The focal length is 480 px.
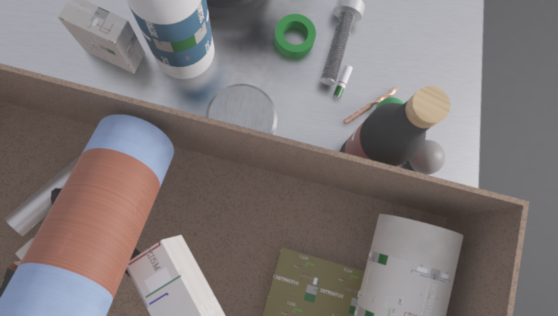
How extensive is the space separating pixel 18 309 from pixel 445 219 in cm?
46.5

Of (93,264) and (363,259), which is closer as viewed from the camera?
(93,264)

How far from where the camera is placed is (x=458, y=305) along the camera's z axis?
50.0 cm

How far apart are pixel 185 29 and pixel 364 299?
0.326 meters

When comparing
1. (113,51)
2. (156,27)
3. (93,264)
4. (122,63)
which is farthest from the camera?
(122,63)

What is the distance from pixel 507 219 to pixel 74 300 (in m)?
0.377

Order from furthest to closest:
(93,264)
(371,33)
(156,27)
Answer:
(371,33) → (156,27) → (93,264)

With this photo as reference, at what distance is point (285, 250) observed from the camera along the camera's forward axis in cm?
55.6

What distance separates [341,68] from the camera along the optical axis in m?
0.622

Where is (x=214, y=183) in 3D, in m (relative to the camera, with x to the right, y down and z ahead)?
(-0.078, 0.031, 0.580)

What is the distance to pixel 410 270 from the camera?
46.3 cm

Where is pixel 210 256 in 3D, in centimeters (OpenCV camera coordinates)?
(-8.1, 11.6, 56.4)

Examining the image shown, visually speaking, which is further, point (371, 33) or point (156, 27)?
point (371, 33)

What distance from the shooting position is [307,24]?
0.609 metres

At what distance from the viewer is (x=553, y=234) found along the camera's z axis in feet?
4.031

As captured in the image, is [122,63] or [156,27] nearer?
[156,27]

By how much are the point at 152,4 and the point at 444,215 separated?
406 millimetres

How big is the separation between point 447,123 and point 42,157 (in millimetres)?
503

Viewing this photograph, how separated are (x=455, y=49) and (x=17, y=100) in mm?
547

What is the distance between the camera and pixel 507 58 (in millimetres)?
1312

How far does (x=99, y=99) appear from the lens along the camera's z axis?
1.445 feet

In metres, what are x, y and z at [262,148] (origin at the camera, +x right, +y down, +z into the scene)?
(-0.016, -0.009, 0.468)

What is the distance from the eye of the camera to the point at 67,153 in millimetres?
576
